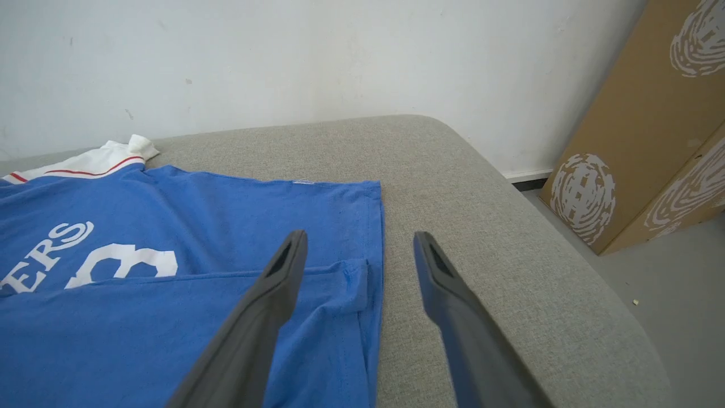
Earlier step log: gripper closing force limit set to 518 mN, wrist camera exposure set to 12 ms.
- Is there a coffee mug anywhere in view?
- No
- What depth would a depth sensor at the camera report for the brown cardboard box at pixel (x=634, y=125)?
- 57.1 cm.
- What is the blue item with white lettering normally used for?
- Wearing as clothing
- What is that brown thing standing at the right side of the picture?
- A cardboard box
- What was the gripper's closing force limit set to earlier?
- The gripper's closing force limit was set to 518 mN.
